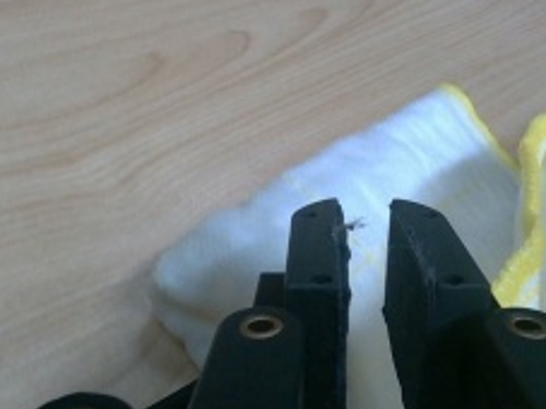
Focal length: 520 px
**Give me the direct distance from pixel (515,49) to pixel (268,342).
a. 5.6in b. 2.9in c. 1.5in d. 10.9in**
d.

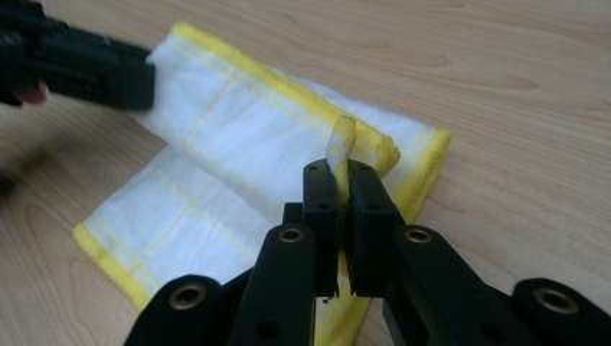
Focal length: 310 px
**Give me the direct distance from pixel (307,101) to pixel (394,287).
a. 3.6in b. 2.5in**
b.

